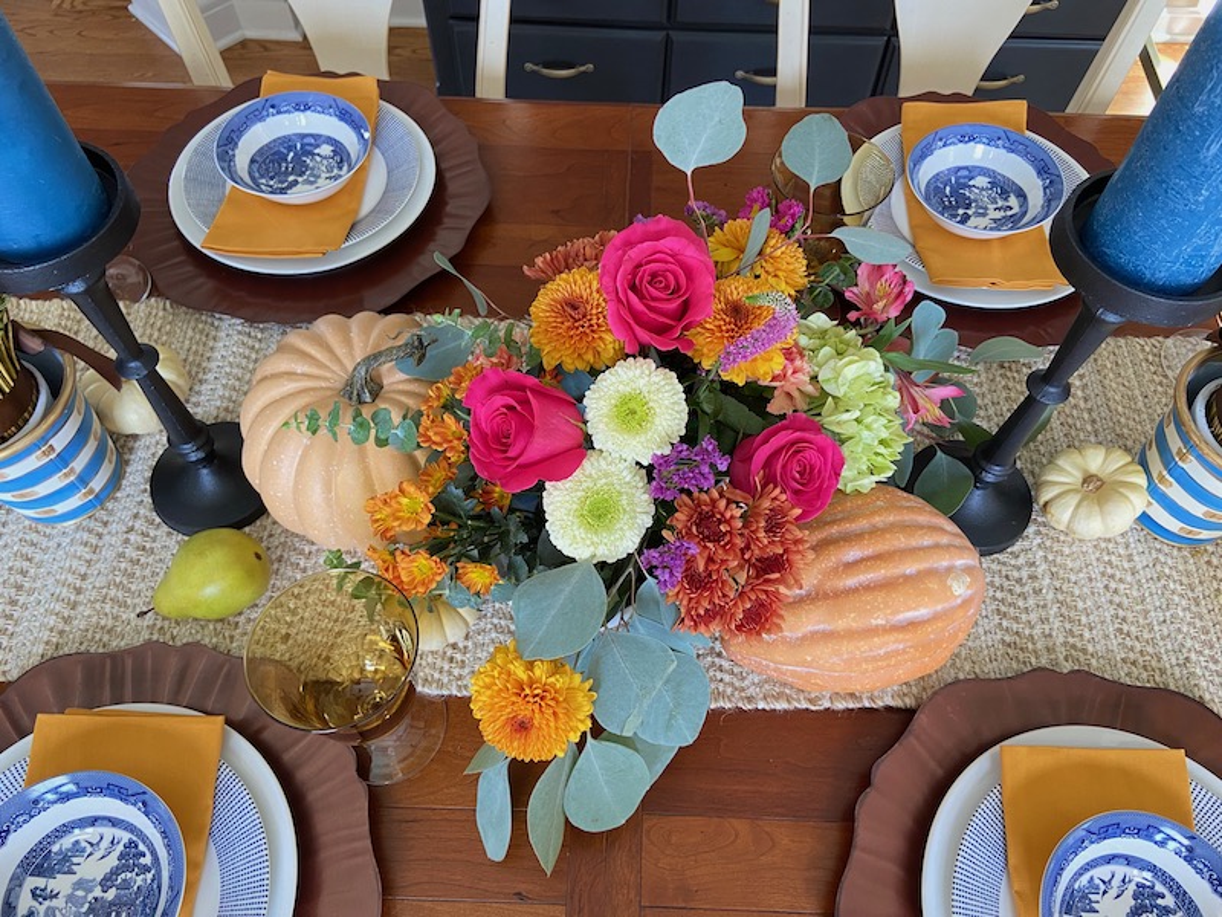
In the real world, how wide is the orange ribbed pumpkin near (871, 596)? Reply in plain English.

Looks like 0.6 ft.

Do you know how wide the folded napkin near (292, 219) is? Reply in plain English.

About 0.4 ft.

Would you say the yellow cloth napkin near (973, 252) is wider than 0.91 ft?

No.

